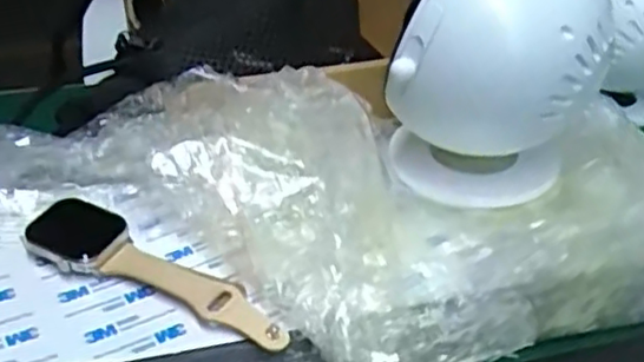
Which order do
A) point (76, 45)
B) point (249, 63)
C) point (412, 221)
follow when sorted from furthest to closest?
1. point (76, 45)
2. point (249, 63)
3. point (412, 221)

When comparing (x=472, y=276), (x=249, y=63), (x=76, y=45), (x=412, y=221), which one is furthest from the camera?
(x=76, y=45)

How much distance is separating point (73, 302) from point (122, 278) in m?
0.023

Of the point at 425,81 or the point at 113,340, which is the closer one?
the point at 113,340

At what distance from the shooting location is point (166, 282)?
1.047 ft

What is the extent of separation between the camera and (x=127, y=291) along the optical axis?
1.039ft

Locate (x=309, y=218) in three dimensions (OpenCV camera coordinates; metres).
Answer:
(-0.005, 0.016, 0.324)

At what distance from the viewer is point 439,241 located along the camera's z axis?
356 millimetres

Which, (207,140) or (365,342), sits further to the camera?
(207,140)

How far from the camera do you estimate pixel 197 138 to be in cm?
35.0

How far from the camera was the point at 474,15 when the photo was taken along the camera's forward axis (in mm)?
321

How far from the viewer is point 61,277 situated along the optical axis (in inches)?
12.56

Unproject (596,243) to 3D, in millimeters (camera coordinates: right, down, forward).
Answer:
(117, 27, 331)

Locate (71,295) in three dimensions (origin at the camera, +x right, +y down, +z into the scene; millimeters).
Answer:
(-107, 49, 314)

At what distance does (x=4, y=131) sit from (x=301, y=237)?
167 mm

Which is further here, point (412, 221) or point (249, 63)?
point (249, 63)

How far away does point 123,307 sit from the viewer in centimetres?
30.9

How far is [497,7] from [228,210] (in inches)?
5.70

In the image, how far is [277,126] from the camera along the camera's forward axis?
1.186ft

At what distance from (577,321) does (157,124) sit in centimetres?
21.5

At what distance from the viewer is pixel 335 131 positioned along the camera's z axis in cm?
35.4

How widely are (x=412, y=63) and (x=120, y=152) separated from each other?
145 mm

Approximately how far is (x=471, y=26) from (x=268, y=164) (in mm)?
108
